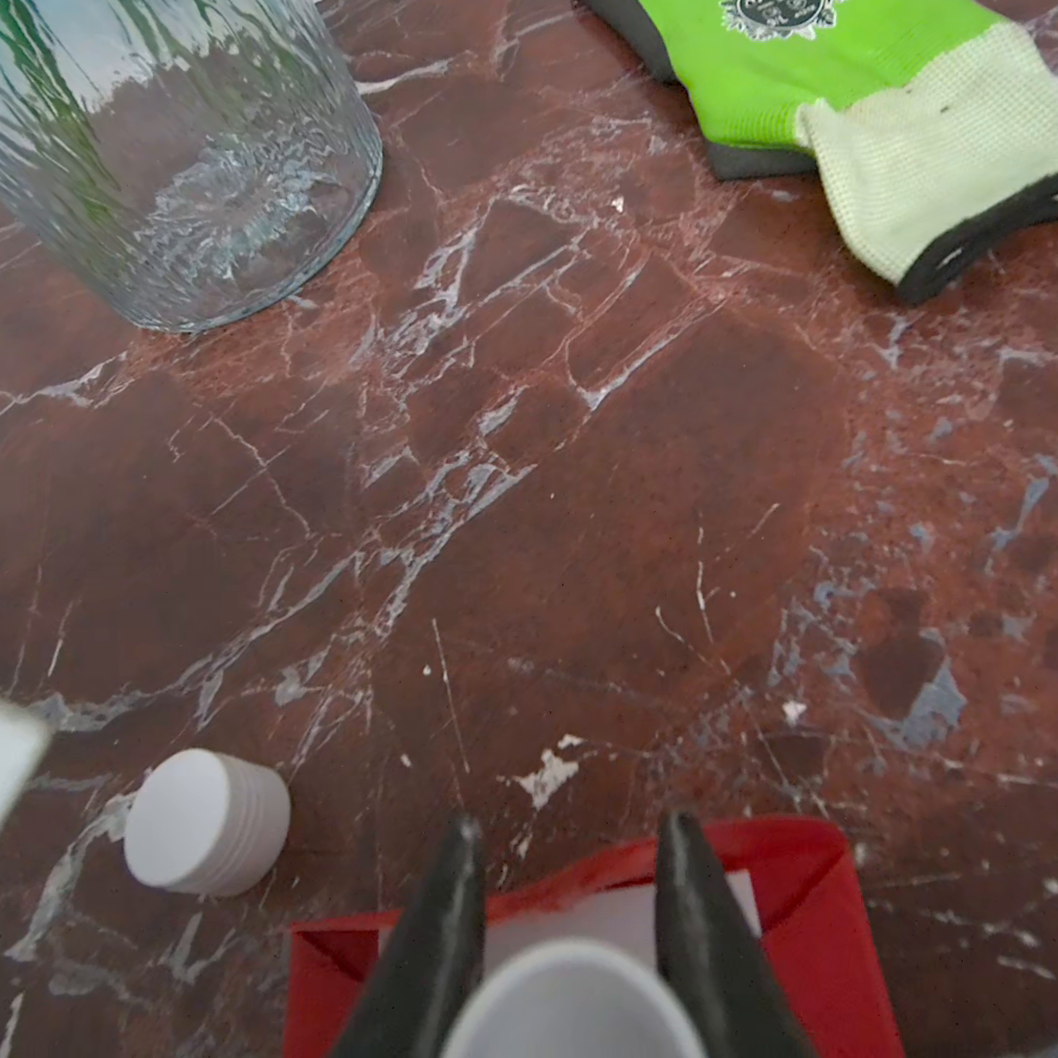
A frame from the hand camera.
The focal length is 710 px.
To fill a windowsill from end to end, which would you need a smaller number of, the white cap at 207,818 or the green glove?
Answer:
The green glove
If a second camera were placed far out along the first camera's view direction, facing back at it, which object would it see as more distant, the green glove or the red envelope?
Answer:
The red envelope
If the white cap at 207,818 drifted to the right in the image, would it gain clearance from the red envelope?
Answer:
No
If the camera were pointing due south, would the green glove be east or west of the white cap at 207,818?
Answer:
West
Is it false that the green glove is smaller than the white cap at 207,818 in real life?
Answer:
Yes
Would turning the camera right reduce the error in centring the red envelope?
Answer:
Yes
